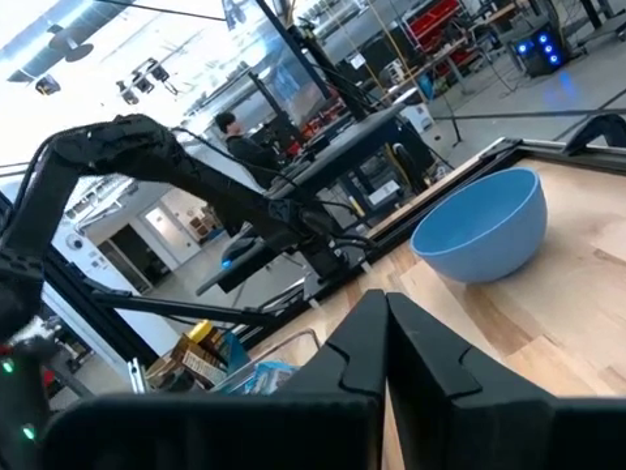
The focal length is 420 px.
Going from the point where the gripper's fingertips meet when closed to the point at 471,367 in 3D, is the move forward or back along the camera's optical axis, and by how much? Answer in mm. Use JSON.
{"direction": "back", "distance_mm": 44}

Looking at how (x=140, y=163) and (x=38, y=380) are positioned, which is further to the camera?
(x=140, y=163)

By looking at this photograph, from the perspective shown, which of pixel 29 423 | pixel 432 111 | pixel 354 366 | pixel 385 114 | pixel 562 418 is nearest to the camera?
pixel 562 418

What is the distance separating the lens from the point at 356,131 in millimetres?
1256

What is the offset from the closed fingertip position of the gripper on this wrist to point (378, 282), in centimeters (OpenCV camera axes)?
(8.0, 5.2, 51.7)

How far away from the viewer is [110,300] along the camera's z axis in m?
0.727

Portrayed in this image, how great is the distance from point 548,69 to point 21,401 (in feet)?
17.202

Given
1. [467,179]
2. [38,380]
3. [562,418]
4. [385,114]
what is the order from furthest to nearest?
[385,114] > [467,179] > [38,380] > [562,418]

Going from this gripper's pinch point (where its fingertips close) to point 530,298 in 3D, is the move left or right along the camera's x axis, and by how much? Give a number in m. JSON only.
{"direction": "right", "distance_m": 0.182}

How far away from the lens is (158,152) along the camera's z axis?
543mm

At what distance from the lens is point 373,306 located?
0.091m

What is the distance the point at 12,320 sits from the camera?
387mm

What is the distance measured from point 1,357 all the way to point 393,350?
41.6 centimetres

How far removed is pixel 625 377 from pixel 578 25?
5317 mm

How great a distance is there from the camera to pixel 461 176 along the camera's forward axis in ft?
2.366

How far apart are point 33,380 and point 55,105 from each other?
4063mm

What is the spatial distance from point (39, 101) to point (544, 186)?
4203 millimetres

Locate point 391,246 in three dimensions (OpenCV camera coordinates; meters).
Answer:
(0.133, 0.019, 0.701)

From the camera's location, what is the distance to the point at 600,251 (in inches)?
14.24

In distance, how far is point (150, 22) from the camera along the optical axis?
147.50 inches

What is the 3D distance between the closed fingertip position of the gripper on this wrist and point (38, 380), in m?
0.400

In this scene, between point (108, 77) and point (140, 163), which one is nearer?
point (140, 163)

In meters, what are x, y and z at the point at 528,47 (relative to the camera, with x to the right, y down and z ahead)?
(2.309, -2.002, 4.337)

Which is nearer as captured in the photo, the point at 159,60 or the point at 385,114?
the point at 385,114

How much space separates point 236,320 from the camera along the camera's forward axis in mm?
738

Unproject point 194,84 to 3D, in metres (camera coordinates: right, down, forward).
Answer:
(-1.068, -1.377, 3.965)

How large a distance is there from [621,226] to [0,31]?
4.179 m
